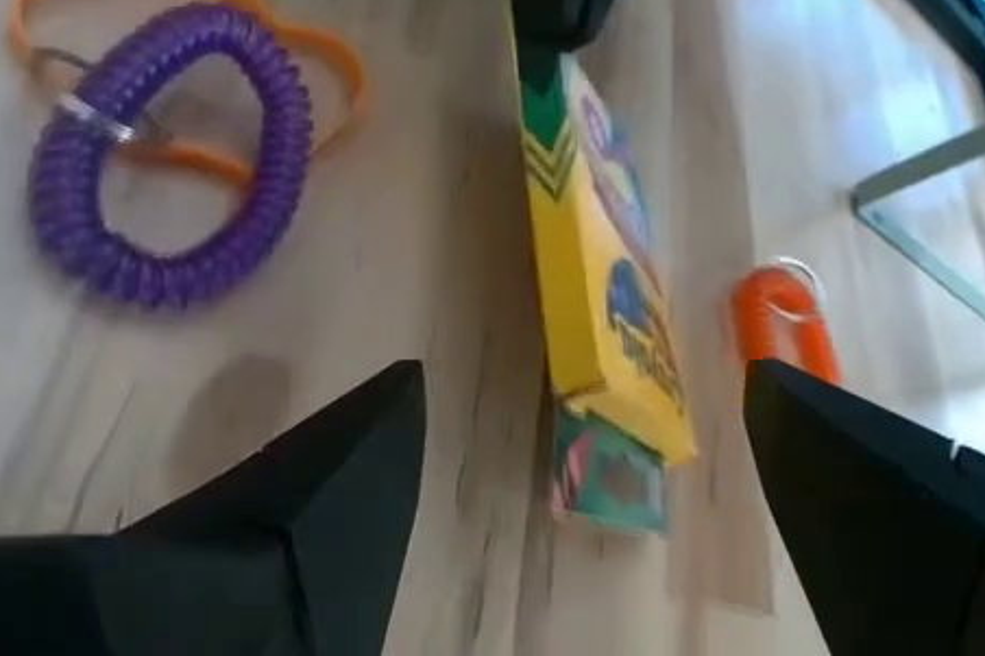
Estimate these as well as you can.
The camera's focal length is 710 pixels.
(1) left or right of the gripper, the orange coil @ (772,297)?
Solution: Right
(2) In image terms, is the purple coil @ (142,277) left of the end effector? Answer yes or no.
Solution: Yes
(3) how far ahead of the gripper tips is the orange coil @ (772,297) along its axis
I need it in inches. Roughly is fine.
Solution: 5 inches
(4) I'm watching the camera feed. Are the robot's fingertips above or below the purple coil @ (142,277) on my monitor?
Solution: Below
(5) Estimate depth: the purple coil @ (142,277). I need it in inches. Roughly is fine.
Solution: 5 inches
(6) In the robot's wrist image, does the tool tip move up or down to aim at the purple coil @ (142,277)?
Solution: Up
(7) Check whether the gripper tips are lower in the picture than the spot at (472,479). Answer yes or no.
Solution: No
